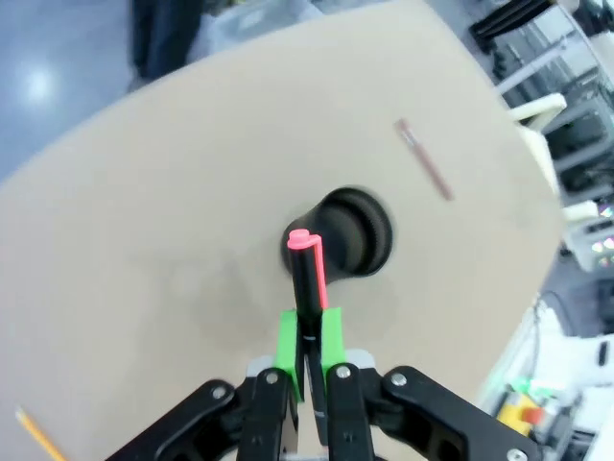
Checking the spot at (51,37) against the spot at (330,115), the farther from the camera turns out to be the spot at (51,37).
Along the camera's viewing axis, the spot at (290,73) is forty-four centimetres out.
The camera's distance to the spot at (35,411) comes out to twenty-five centimetres.
